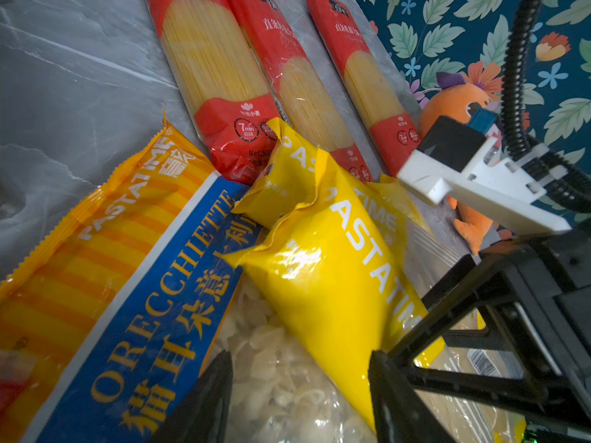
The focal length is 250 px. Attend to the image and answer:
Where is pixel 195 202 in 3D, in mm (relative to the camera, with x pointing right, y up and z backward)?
(-60, 11, -153)

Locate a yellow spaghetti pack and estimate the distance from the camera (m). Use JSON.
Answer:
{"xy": [331, 268], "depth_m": 0.129}

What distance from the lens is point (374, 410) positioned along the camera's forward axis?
8.4cm

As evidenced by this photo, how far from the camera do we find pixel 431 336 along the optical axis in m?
0.126

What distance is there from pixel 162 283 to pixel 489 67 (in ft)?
1.907

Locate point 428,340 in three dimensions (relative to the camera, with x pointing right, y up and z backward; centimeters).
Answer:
(7.0, -5.9, -12.7)

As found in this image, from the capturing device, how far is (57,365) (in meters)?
0.103

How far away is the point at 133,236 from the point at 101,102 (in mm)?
131

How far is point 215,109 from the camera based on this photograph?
207 mm

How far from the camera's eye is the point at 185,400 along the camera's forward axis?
2.79 inches

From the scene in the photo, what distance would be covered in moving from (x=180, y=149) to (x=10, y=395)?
133mm

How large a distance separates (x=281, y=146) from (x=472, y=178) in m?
0.125

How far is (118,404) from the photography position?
4.03 inches

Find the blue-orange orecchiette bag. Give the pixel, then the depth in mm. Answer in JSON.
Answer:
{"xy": [155, 287], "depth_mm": 126}

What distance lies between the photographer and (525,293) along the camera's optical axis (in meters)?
0.099

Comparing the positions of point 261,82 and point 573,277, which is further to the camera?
point 261,82

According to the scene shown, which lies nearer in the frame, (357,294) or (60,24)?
(357,294)

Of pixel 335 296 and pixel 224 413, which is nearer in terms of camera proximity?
pixel 224 413

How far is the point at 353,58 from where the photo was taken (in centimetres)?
35.4
